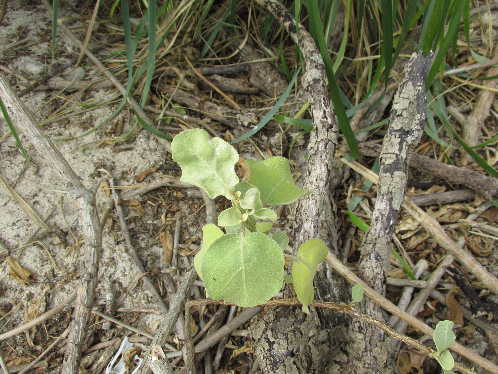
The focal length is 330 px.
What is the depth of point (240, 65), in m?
0.375
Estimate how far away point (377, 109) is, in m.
0.342
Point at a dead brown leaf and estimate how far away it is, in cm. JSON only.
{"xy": [454, 308], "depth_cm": 27.3}
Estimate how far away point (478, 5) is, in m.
0.383
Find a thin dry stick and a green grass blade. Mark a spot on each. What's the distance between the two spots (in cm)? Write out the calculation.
Thin dry stick: at (134, 251), depth: about 29.1 cm
Green grass blade: at (271, 111), depth: about 31.2 cm
Gap across the image: about 17.7 cm
Depth gap = 31.2 - 29.1 = 2.1 cm
Total distance = sqrt(gap across the image^2 + depth gap^2) = sqrt(17.7^2 + 2.1^2) = 17.8 cm
